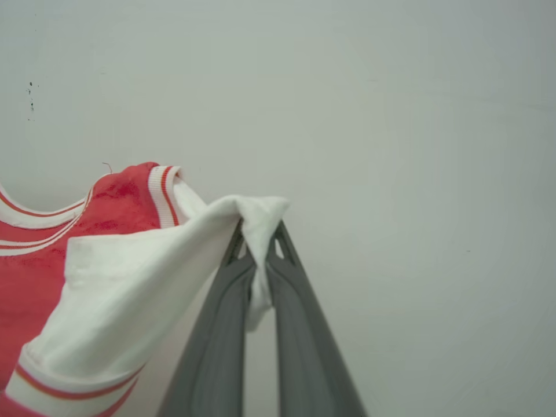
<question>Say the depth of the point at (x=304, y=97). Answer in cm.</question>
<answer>Its depth is about 30.5 centimeters.</answer>
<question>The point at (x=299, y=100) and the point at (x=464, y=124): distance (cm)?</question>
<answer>Roughly 17.3 centimeters in a straight line.</answer>
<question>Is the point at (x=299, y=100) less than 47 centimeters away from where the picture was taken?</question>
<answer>yes</answer>
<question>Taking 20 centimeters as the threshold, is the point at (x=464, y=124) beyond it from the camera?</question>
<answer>yes</answer>
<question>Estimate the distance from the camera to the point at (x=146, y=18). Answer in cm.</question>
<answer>Estimated at 29.2 centimeters.</answer>
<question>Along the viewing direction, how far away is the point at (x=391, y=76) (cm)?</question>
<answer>29.7 centimeters, roughly.</answer>
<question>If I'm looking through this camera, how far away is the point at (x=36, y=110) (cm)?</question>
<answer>Looks like 31.1 centimeters.</answer>
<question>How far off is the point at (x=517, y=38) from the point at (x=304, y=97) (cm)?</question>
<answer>My estimate is 21.9 centimeters.</answer>
